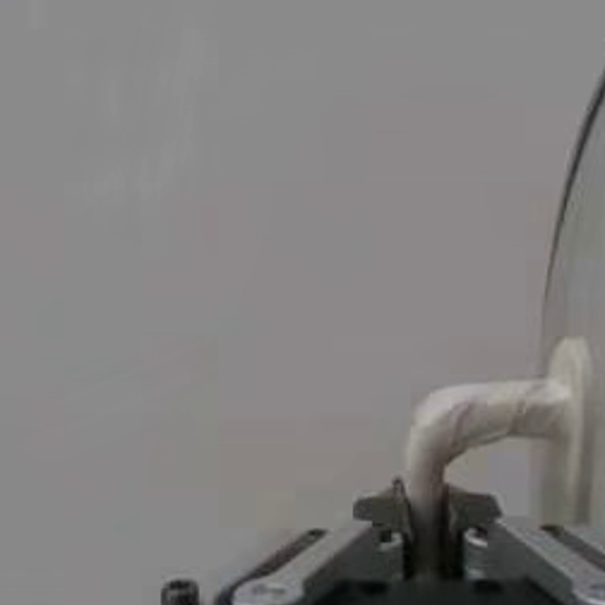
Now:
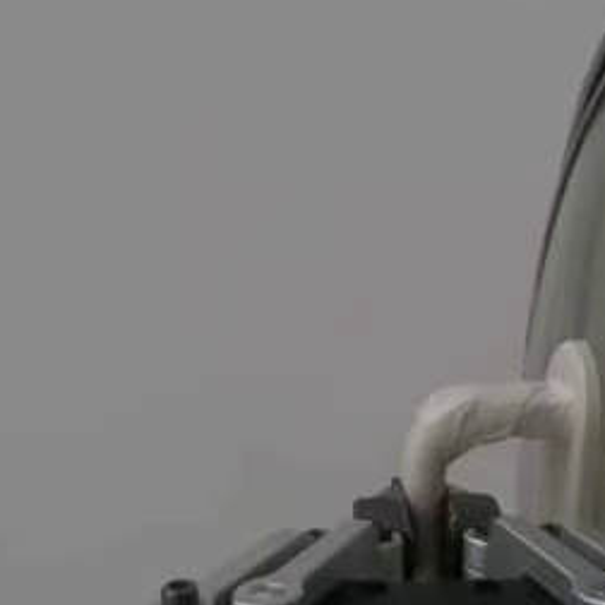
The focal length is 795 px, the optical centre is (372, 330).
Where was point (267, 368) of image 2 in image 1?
[401, 400]
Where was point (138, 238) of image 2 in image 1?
[299, 263]
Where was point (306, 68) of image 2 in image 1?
[473, 127]
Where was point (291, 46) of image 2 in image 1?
[462, 105]
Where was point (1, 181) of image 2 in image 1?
[185, 193]
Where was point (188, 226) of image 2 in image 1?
[346, 258]
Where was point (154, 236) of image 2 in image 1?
[315, 263]
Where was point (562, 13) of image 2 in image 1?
out of view
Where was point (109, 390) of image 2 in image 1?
[254, 398]
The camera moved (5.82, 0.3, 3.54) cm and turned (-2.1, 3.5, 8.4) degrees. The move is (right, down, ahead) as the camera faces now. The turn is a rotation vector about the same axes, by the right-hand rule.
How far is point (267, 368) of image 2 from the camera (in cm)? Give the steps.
In image 1: (401, 400)
Lens distortion: small
With the camera's turn undone = (401, 400) rotated by (2.1, -3.5, -8.4) degrees = (360, 369)
Shift in x = 360 - 267 = 93 px
Pixels from centre = 360 - 372 = -12 px
Depth = (focal length × move right - pixels from centre × move ahead) / shift = (795 × 5.82 - (-12) × 3.54) / 93 = (4626.9 - (-42.48)) / 93 = 4669.38 / 93 = 50.2 cm
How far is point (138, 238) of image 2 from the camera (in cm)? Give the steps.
In image 1: (299, 263)
Lens distortion: small
With the camera's turn undone = (299, 263) rotated by (2.1, -3.5, -8.4) degrees = (238, 248)
Shift in x = 238 - 138 = 100 px
Pixels from centre = 238 - 372 = -134 px
Depth = (focal length × move right - pixels from centre × move ahead) / shift = (795 × 5.82 - (-134) × 3.54) / 100 = (4626.9 - (-474.36)) / 100 = 5101.26 / 100 = 51.0 cm
